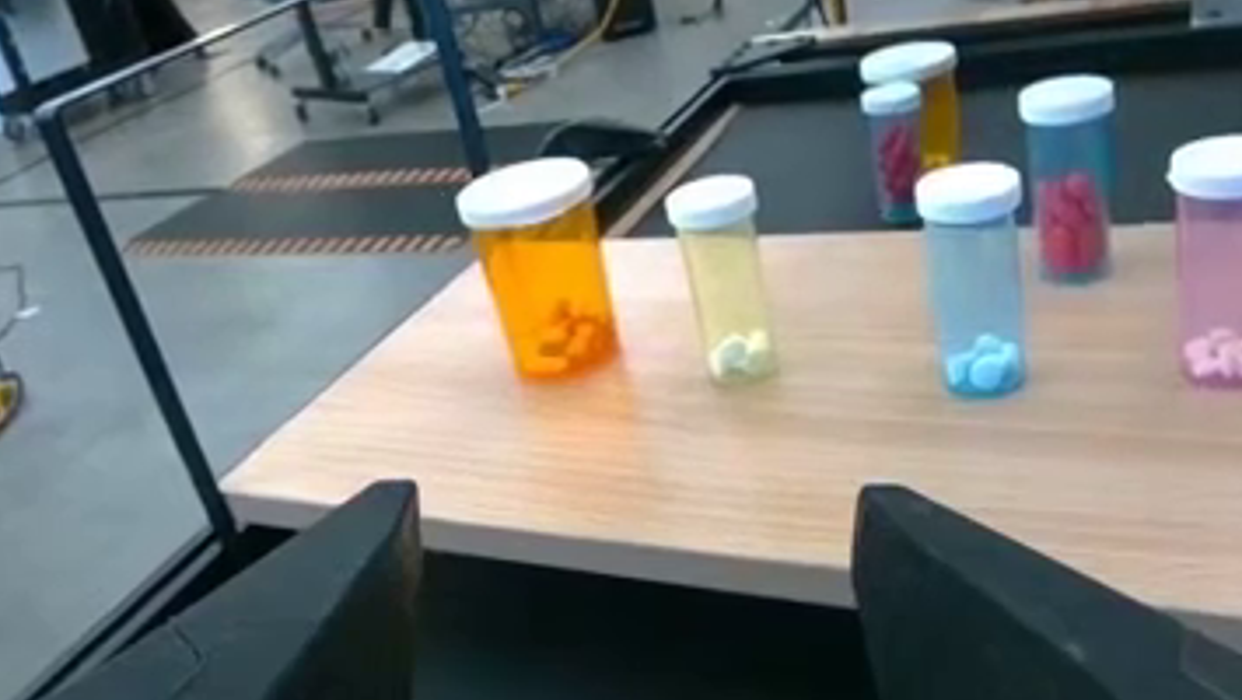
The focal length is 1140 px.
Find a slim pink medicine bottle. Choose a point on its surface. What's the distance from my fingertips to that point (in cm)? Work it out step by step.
Where the fingertips would meet: at (643, 531), depth ~ 11.0 cm
Slim pink medicine bottle: at (1233, 169), depth ~ 27.0 cm
Forward = object depth - fingertip depth = 27.0 - 11.0 = 16.0 cm
Right of the fingertips ~ 15.7 cm
Down from the fingertips ~ -5.8 cm
Distance = sqrt(forward**2 + right**2 + down**2) = sqrt(16.0**2 + 15.7**2 + (-5.8)**2) = 23.2 cm
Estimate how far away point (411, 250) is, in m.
2.474
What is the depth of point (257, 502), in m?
0.364
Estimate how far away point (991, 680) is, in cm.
8.0
